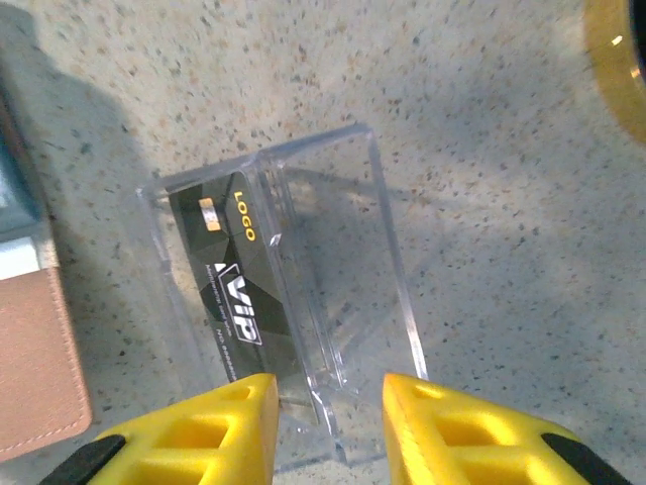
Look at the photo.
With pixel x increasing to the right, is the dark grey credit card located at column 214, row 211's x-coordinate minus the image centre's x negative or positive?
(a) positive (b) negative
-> b
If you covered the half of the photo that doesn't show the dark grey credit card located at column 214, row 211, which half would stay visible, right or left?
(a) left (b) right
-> a
